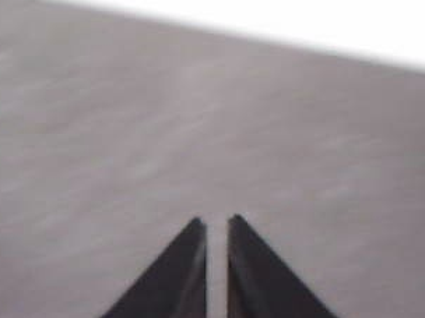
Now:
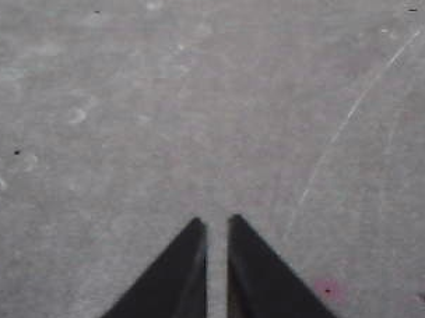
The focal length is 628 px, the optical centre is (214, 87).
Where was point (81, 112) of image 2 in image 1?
hidden
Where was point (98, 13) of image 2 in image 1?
[297, 187]
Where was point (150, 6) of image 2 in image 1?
[341, 190]
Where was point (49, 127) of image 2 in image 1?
hidden
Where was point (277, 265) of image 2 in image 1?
on the gripper
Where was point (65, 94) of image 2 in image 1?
hidden
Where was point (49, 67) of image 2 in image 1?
hidden
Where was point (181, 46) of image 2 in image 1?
[363, 243]
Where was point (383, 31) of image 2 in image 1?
out of view
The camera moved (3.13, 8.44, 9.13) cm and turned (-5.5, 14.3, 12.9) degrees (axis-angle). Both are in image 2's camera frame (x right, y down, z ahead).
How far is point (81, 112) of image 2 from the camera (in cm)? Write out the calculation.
Match in image 1: hidden, so can't triangulate
Depth ≈ 35.4 cm
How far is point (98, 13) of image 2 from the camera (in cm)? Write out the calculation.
Match in image 1: (297, 187)
Lens distortion: small
Corrected for the turn = (297, 187) rotated by (5.5, -14.3, -12.9) degrees = (154, 123)
Parallax in y = 123 - 13 = 110 px
Pixels from centre = 123 - 87 = 36 px
Depth = (focal length × move down - pixels from centre × move ahead) / parallax = (628 × 8.44 - 36 × 9.13) / 110 = (5300.32 - 328.68) / 110 = 4971.64 / 110 = 45.2 cm
